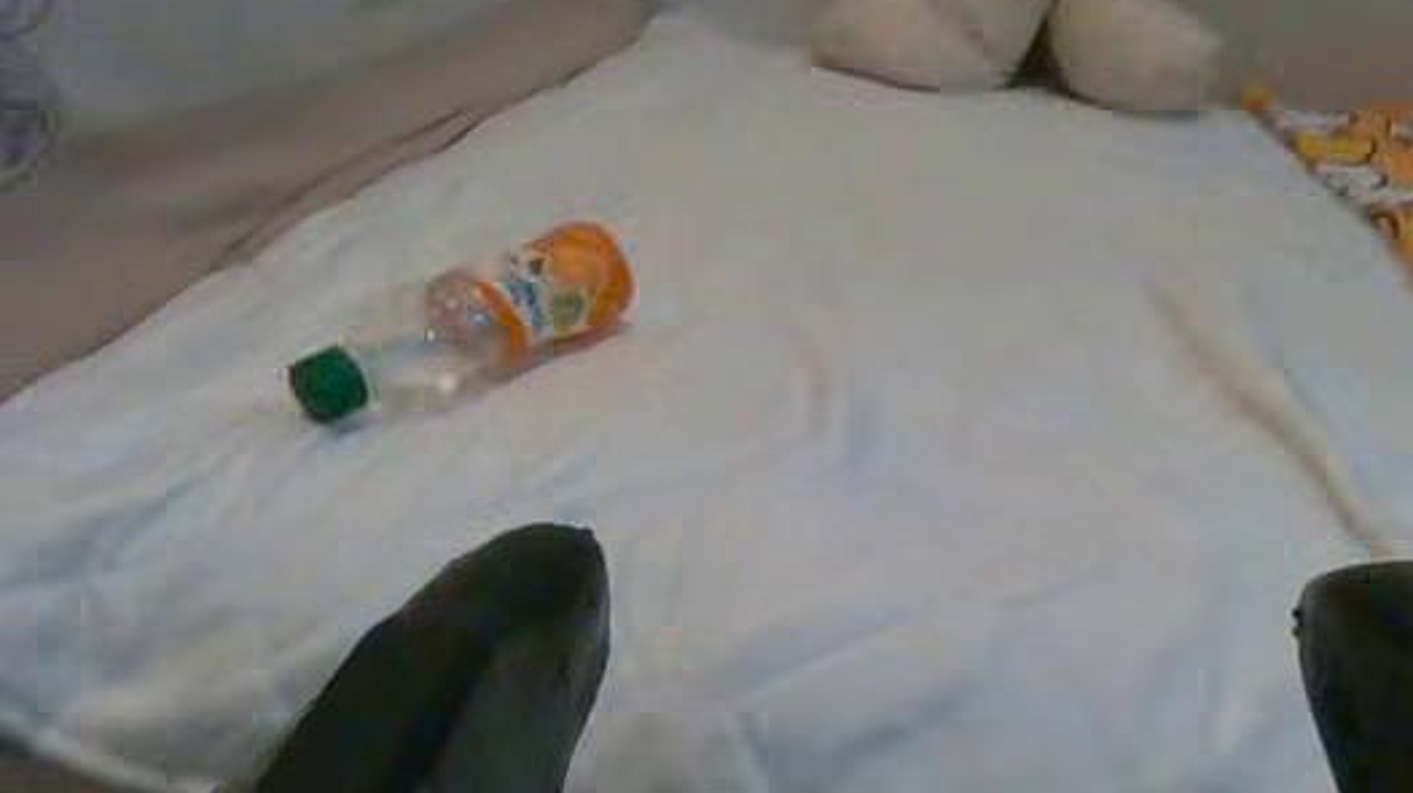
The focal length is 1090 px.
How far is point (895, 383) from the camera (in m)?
0.593
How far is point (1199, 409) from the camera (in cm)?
61.7
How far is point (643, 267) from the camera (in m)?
0.680
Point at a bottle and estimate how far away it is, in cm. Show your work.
Position in the image: (463, 329)
Endpoints: (441, 274), (481, 385)
Apparent size = √((481 − 441)² + (385 − 274)²) = 118 px
Physical size ≈ 5.6 cm
Depth = focal length × physical size ÷ apparent size = 1090 × 5.6 ÷ 118 = 51.7 cm
